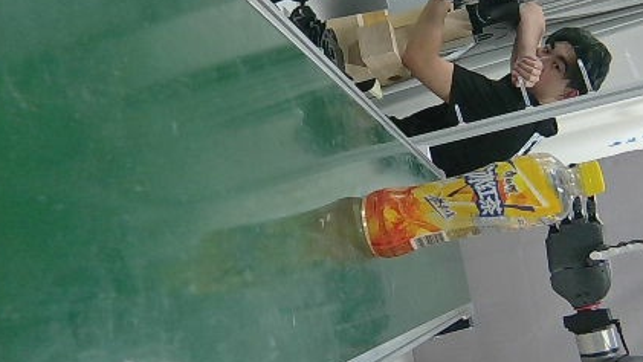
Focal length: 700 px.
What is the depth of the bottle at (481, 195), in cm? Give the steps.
Actual span ≈ 6.0 cm
Opposite edges: (476, 169), (488, 228)
Span in the image = √((488 − 476)² + (228 − 169)²) = 60 px
Distance from the camera = focal length × actual span / span in the image = 700 × 6.0 / 60 = 70.0 cm
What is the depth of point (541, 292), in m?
1.671
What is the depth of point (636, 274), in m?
1.631
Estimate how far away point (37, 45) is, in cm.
23.7
